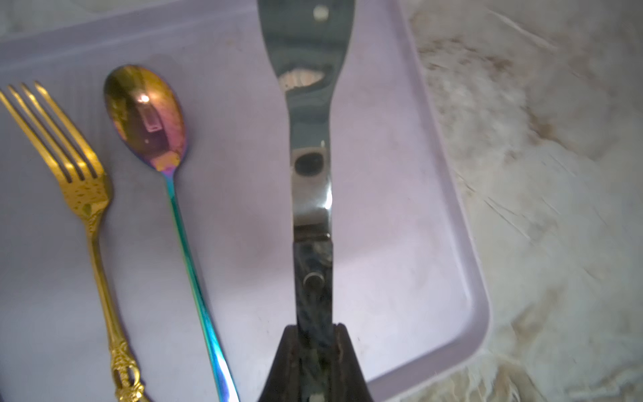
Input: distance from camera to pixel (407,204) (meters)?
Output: About 0.161 m.
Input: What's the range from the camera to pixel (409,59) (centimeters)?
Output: Its depth is about 16.3 cm.
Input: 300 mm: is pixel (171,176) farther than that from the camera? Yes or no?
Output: No.
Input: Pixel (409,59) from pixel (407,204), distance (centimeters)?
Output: Close to 9.9 cm.
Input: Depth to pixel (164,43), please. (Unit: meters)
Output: Maybe 0.140 m.
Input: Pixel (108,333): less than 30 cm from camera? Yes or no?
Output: Yes.
